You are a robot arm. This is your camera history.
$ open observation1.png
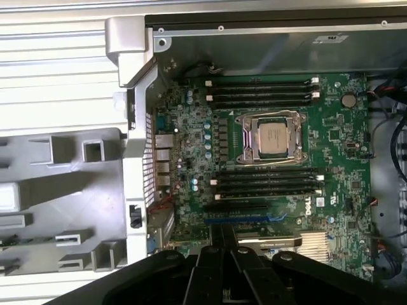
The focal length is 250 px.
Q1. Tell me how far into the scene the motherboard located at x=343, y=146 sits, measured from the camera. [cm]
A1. 35.5

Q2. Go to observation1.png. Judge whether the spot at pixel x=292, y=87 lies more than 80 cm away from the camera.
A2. nope

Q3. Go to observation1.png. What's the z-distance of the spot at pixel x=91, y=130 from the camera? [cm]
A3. 37.2

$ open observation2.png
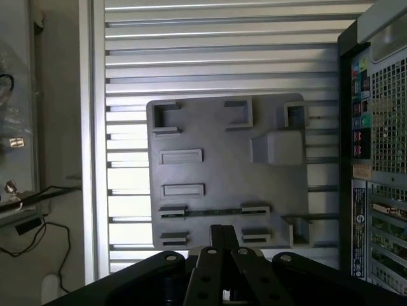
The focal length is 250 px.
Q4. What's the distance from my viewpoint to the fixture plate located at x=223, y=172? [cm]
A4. 34.4

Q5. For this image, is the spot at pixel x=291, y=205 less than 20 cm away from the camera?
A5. nope

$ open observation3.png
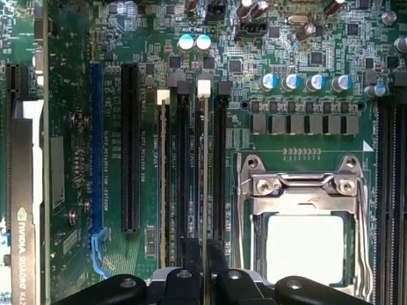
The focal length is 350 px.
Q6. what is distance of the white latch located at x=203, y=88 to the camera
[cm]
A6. 17.2

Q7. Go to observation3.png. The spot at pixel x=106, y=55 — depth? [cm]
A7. 18.5

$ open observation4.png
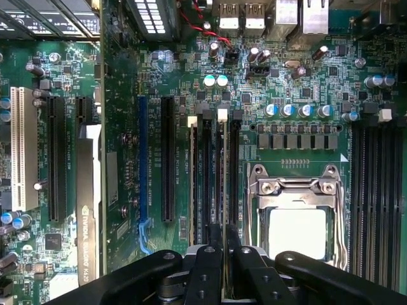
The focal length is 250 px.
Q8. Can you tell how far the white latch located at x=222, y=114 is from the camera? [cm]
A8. 16.8

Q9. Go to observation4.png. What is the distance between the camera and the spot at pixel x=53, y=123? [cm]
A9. 17.6

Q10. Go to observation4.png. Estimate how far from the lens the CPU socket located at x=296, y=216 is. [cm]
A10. 18.4

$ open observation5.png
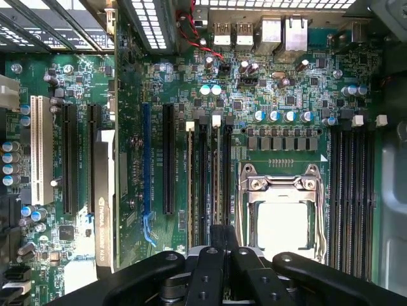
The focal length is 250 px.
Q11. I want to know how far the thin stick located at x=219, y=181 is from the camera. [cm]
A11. 21.0

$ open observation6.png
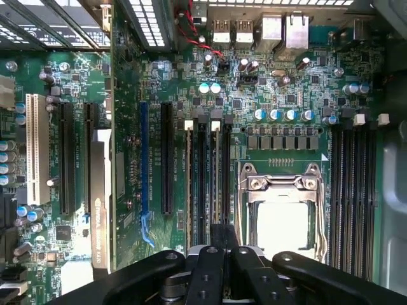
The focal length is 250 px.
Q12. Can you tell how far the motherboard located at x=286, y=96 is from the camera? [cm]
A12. 21.0

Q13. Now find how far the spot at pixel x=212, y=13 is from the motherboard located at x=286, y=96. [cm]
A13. 8.8

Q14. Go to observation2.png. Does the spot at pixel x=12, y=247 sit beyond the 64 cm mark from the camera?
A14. yep

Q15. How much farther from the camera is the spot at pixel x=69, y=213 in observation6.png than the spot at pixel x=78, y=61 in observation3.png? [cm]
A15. 5.2

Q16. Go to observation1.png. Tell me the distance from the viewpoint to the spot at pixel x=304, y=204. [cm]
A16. 35.8

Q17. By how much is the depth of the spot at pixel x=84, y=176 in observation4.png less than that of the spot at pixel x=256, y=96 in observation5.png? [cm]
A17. 9.6

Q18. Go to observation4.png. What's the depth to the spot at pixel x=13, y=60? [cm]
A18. 18.2

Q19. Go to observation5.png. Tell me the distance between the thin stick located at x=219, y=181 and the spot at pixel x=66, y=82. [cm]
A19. 15.2

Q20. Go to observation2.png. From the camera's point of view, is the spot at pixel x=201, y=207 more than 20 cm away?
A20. yep

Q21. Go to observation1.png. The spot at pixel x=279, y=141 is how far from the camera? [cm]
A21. 35.0

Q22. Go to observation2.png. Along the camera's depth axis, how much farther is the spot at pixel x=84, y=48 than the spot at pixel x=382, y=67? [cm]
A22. 8.9

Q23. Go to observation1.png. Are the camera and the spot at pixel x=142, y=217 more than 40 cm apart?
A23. nope

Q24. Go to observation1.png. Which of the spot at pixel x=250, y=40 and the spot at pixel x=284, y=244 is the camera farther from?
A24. spot at pixel x=284, y=244

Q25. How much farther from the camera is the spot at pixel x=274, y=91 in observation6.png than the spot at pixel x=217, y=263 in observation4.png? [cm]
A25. 11.2

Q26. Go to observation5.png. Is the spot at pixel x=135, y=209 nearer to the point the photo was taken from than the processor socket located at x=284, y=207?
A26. yep

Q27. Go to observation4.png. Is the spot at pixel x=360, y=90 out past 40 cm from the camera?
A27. nope

